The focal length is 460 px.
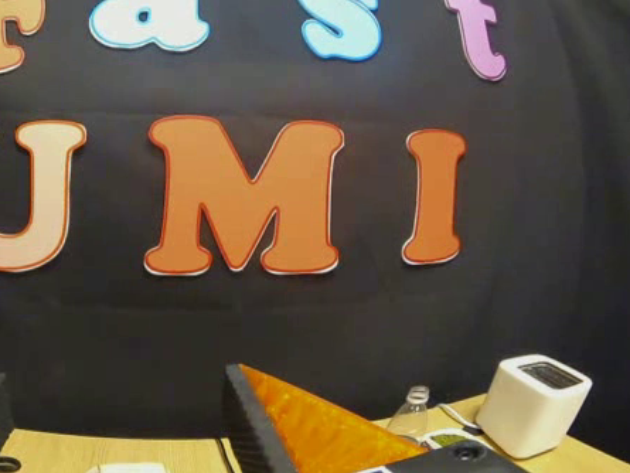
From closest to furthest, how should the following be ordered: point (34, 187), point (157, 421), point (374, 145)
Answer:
point (34, 187)
point (157, 421)
point (374, 145)

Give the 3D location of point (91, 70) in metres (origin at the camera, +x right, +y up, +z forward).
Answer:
(-0.402, 0.357, 0.716)

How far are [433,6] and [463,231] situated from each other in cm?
60.5

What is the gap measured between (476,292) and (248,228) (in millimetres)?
604

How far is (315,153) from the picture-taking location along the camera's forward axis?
0.859 m

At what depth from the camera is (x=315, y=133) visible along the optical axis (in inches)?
33.80

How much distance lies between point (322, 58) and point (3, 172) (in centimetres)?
68.8

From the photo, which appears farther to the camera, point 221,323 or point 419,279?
point 419,279

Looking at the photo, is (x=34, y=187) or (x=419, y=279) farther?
(x=419, y=279)

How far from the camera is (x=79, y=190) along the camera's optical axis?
0.715m

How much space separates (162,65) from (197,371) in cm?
66.7

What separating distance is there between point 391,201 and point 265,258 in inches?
11.62

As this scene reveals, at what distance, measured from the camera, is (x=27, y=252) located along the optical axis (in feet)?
2.260

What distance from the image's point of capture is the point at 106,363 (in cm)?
75.3

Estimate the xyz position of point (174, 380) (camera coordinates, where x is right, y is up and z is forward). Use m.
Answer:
(-0.239, -0.316, 0.801)

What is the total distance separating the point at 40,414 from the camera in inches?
28.26

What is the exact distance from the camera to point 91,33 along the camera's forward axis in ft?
2.346

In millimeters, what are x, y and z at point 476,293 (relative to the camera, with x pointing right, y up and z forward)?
(409, -162, 1053)

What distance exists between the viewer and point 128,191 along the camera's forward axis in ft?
2.446

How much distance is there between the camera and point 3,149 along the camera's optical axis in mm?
662

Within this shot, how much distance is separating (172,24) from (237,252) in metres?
0.521

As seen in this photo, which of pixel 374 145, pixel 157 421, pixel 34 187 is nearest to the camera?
pixel 34 187

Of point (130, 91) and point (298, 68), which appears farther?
point (298, 68)
